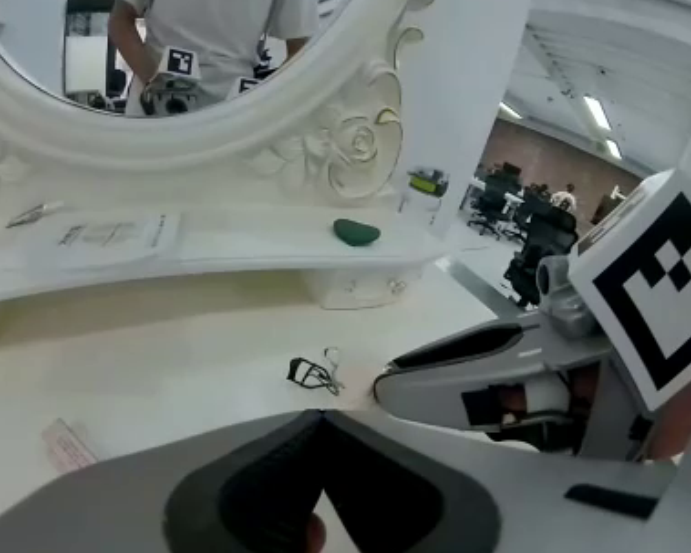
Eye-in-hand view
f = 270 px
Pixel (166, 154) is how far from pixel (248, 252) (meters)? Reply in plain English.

About 0.133 metres apart.

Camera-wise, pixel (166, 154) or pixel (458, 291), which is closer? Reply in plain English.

Pixel (166, 154), I think.

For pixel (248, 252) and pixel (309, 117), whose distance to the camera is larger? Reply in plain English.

Pixel (309, 117) is farther.

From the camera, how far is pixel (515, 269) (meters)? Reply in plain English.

2.475 metres, roughly.

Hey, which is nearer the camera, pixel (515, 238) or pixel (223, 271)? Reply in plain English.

Going with pixel (223, 271).

